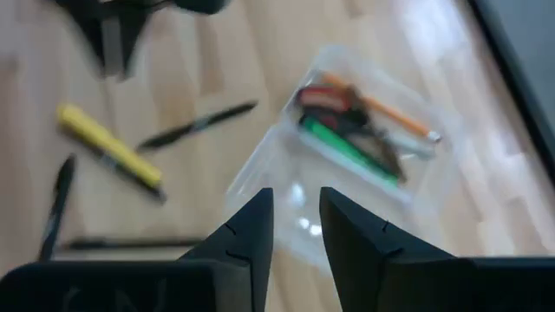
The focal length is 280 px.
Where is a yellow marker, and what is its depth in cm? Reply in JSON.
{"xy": [74, 120], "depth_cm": 30.5}
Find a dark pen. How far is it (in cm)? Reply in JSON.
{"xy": [166, 138], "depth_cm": 32.6}
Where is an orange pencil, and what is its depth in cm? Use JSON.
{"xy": [413, 126], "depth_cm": 37.7}
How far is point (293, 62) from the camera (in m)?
0.375
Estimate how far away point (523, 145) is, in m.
0.402
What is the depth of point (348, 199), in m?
0.094
